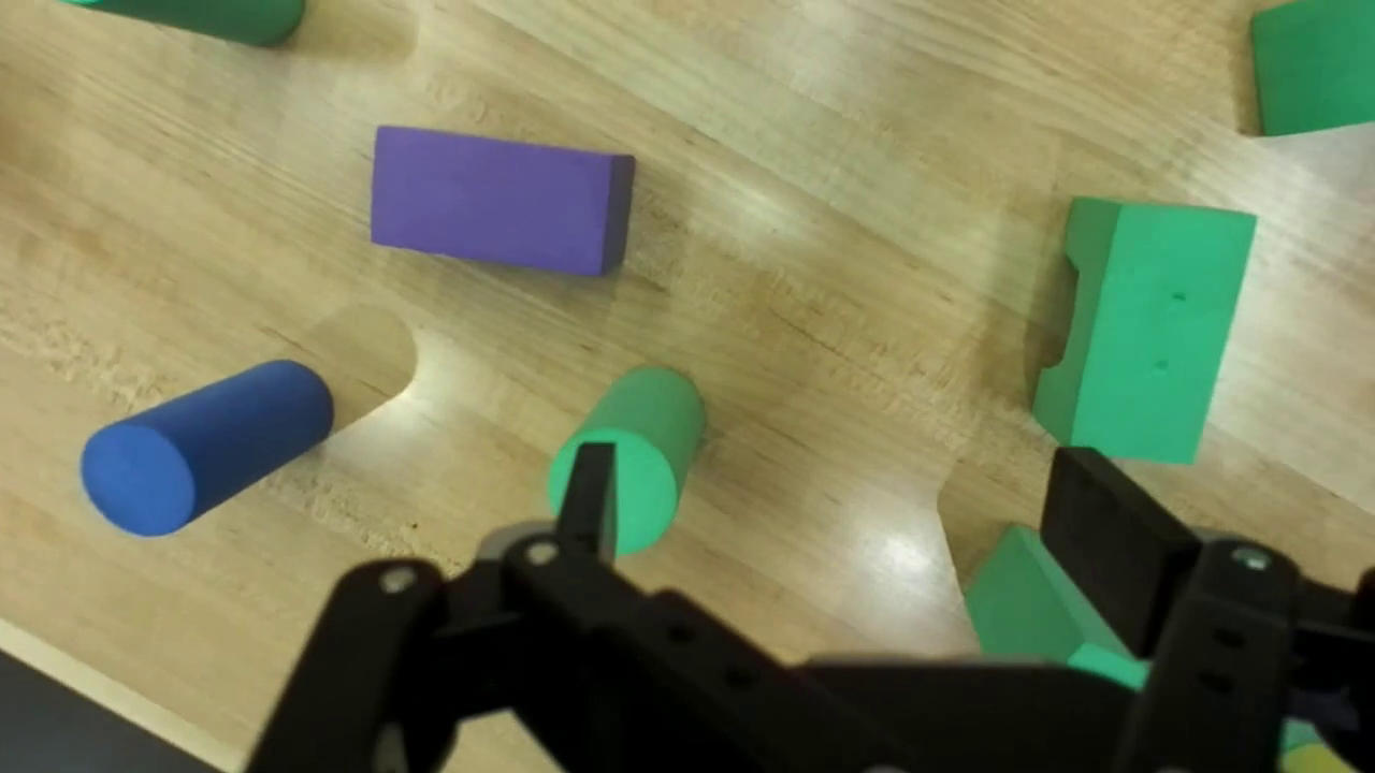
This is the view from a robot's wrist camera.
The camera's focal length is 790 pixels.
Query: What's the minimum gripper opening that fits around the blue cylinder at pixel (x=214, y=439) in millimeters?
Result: 38
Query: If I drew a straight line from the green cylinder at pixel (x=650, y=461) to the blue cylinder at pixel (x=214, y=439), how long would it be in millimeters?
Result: 145
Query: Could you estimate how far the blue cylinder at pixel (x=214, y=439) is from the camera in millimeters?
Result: 253
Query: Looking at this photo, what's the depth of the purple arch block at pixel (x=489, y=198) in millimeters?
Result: 241
